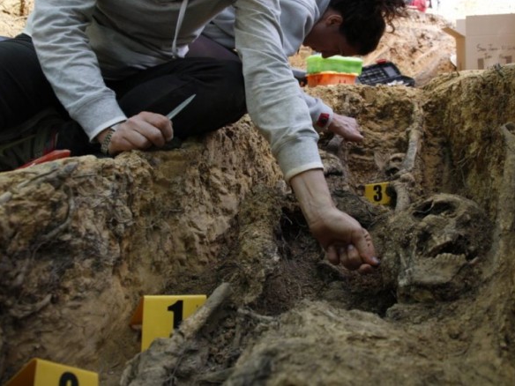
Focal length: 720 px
What's the depth to the cardboard box? Measure in feet.
9.0

State how much farther from the camera point column 366, row 34 is than the yellow plastic number placard seen at column 163, row 315. Measure in feet.
2.5

3.9 ft: is point column 429, row 160 farther than that from the camera? True or false?
True

how far the yellow plastic number placard seen at column 163, row 315 from the human skull seen at column 436, row 248
Measure in feet.
1.5

Estimate, in the real 3D scene, the distance from the cardboard box seen at column 488, row 40 to point column 366, row 34. Measure in feet.
3.2

Estimate depth: the human skull seen at column 436, row 248. Measure in feet.
3.8

At what distance from the camera does point column 13, row 139 appear? Measure in feet.
4.4

